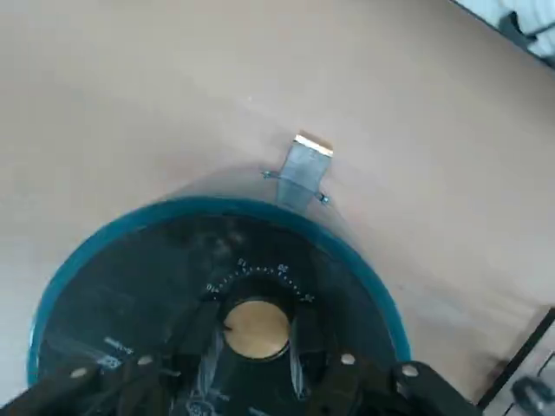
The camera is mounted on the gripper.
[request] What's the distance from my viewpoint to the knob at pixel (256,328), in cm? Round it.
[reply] about 15 cm
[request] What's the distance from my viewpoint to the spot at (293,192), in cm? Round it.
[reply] about 25 cm
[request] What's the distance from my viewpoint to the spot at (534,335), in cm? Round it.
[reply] about 44 cm
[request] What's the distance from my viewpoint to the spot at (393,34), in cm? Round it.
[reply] about 39 cm
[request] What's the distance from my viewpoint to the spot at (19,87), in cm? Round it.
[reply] about 41 cm
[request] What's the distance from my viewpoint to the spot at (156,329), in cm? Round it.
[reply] about 17 cm
